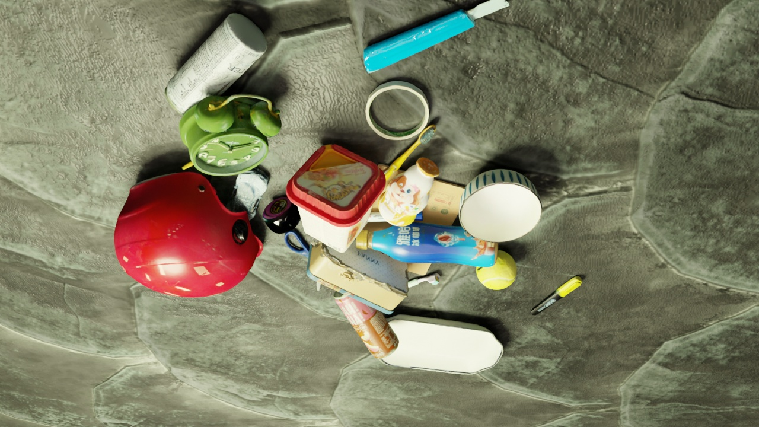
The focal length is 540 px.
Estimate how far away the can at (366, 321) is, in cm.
99.1
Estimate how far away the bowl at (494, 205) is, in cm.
79.5
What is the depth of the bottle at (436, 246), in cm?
85.5
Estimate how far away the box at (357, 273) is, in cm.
89.4
